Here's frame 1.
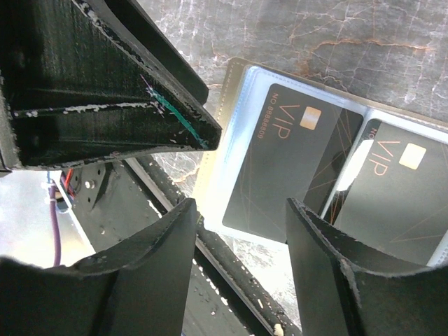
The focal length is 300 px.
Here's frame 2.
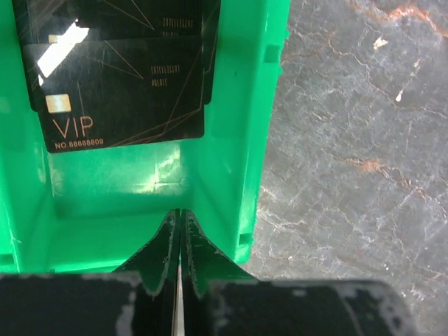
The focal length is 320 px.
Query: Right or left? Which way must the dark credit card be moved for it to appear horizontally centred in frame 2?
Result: Right.
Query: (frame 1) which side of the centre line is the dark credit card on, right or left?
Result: Right.
